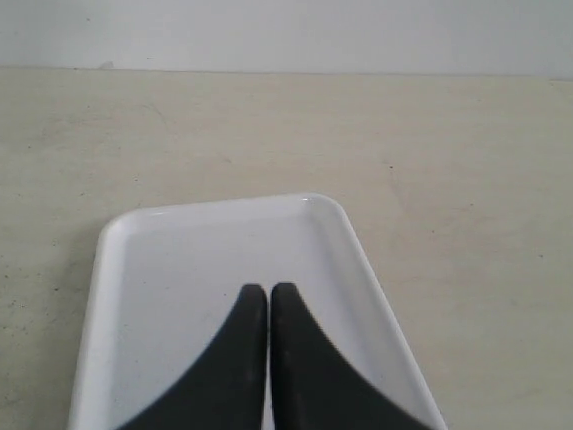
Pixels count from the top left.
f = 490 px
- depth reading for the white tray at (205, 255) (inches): 15
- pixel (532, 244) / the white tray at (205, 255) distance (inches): 10
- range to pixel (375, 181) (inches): 18
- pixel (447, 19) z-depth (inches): 24
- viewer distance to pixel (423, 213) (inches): 17
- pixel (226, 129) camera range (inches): 21
